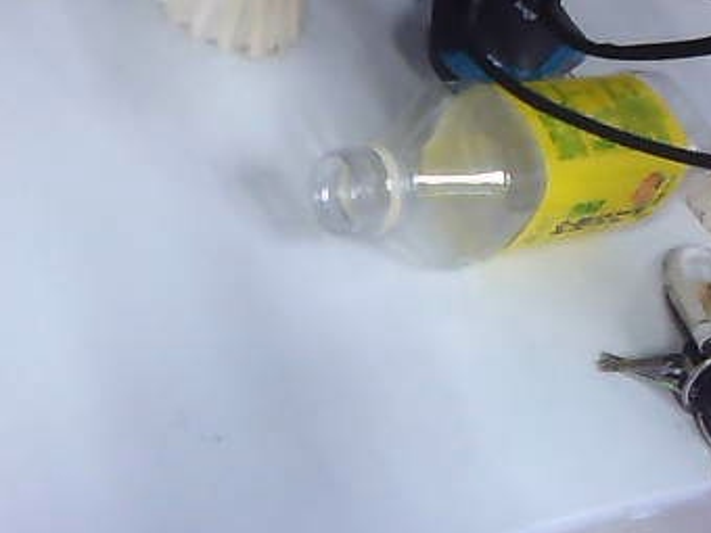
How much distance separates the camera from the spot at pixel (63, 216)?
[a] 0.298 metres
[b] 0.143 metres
a
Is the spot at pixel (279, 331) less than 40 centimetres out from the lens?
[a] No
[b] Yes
b
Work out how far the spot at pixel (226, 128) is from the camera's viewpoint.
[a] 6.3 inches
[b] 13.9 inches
b
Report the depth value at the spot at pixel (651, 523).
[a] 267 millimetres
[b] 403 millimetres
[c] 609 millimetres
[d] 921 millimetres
b
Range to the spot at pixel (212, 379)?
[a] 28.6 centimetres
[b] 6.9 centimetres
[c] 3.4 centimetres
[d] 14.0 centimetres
a
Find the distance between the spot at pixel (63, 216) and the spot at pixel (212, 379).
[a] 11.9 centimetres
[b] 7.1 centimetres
b
